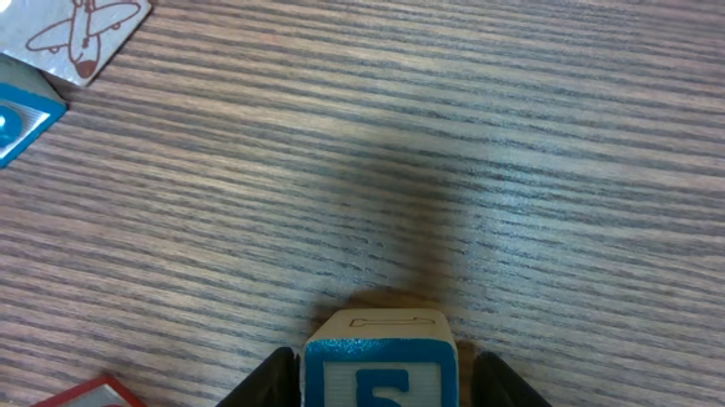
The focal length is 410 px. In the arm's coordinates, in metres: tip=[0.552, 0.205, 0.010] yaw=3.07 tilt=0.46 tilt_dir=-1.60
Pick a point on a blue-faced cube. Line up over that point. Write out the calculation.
Blue-faced cube: pixel (381, 351)
Where the gripper would land: (394, 371)
Gap right in the picture ≈ -0.002 m
Gap up in the picture ≈ 0.010 m
Picture right, in the arm's axes = (cos(yaw), sin(yaw)) = (cos(3.07), sin(3.07)) = (-0.997, 0.072)
Picture up, in the arm's axes = (-sin(yaw), cos(yaw)) = (-0.072, -0.997)
Move = gap right · picture right + gap up · picture up = -0.002 · (-0.997, 0.072) + 0.010 · (-0.072, -0.997) = (0.001, -0.010) m
Goal = tip + move = (0.552, 0.205) + (0.001, -0.010) = (0.553, 0.195) m
Length of the move = √(0.001² + (-0.010)²) = 0.010 m
Lined up to begin with (within 0.02 m)? 0.010 < 0.02, so yes
